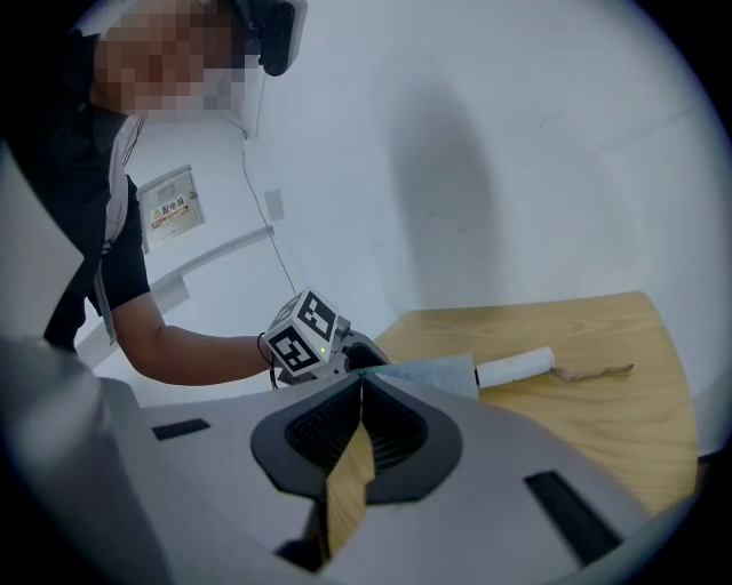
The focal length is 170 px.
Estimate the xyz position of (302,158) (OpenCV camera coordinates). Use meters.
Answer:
(-0.260, -0.543, 0.580)

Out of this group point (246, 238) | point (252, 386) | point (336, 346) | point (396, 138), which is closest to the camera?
point (336, 346)

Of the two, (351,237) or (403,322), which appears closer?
(403,322)

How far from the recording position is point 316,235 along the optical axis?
2.572ft

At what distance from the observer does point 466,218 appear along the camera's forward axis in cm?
30.9

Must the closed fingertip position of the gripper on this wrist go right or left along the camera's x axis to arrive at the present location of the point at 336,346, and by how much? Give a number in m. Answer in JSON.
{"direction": "left", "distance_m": 0.036}

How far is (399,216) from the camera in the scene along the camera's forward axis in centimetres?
42.3

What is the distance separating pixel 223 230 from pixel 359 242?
89.3cm

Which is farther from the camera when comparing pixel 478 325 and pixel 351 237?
pixel 351 237

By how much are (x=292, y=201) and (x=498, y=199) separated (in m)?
0.89

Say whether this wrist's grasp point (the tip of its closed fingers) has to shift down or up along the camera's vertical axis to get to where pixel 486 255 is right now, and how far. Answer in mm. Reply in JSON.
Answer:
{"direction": "up", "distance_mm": 127}

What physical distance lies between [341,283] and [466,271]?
1.894ft

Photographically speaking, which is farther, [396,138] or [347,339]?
[396,138]

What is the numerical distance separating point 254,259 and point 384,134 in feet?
3.17

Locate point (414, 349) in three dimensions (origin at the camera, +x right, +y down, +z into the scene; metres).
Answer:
(0.106, 0.128, 0.363)

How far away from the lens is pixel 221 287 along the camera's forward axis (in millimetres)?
838

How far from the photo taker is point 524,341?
214 mm

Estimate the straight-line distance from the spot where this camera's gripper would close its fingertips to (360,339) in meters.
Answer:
0.18

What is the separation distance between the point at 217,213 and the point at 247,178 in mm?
313

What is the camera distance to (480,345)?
266 mm

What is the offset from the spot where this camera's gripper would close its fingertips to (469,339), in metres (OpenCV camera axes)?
(0.205, 0.041, 0.190)

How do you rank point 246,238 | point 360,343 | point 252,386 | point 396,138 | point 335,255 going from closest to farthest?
point 360,343, point 396,138, point 335,255, point 252,386, point 246,238

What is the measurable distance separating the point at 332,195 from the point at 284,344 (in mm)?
557

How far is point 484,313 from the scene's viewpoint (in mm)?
342

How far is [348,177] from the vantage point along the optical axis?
1.567 feet

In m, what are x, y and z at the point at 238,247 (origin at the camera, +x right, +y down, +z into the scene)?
(-0.775, -0.265, 0.893)

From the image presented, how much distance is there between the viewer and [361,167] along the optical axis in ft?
1.39
